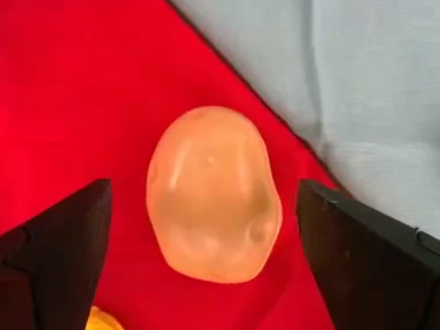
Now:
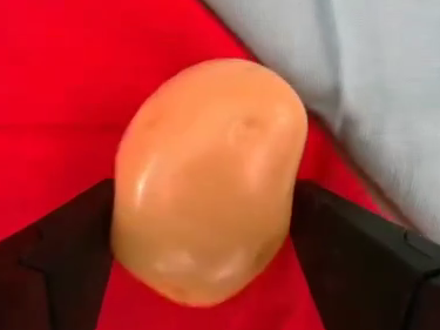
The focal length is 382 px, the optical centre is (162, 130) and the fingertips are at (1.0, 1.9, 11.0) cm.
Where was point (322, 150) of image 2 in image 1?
[311, 165]
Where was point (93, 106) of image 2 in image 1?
[135, 130]
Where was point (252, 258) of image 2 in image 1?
[258, 243]
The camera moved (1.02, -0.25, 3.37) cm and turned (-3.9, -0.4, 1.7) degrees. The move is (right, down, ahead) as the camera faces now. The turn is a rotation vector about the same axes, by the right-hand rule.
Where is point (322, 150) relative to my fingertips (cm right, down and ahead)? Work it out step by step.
Same point in image 1: (311, 165)
Lens distortion: small, but the point shifts too little to triangulate reliably
Estimated depth ≈ 10.4 cm
Right of the camera = (x - centre x) × depth / focal length = (322 - 162) × 10.4 / 382 = 4.4 cm
Down from the camera = (y - centre y) × depth / focal length = (150 - 130) × 10.4 / 382 = 0.5 cm
From the fingertips = (right, down, depth) - fingertips = (4.4, 0.5, 10.4) - (1.0, 1.9, 11.0) = (3.4, -1.4, -0.6) cm
Between the fingers? maybe
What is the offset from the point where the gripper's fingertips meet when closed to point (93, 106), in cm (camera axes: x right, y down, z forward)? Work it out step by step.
Same point in image 1: (135, 130)
Lens distortion: small
Corrected for the turn = (135, 130) rotated by (3.9, 0.4, -1.7) degrees = (137, 105)
Shift in x = 137 - 93 = 44 px
Pixels from centre = 137 - 162 = -25 px
Depth = (focal length × move right - pixels from centre × move ahead) / shift = (382 × 1.02 - (-25) × 3.37) / 44 = (389.64 - (-84.25)) / 44 = 473.89 / 44 = 10.8 cm
Right of the camera = (x - centre x) × depth / focal length = (93 - 162) × 10.8 / 382 = -2.0 cm
Down from the camera = (y - centre y) × depth / focal length = (106 - 130) × 10.8 / 382 = -0.7 cm
From the fingertips = (right, down, depth) - fingertips = (-2.0, -0.7, 10.8) - (1.0, 1.9, 11.0) = (-3.0, -2.6, -0.2) cm
Between the fingers? no
